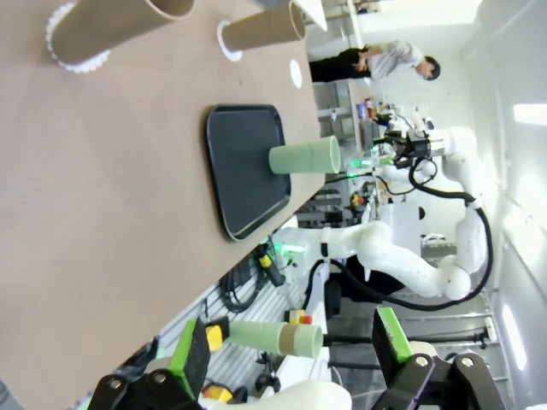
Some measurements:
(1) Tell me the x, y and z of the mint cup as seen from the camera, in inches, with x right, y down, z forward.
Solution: (2.9, -4.7, 27.5)
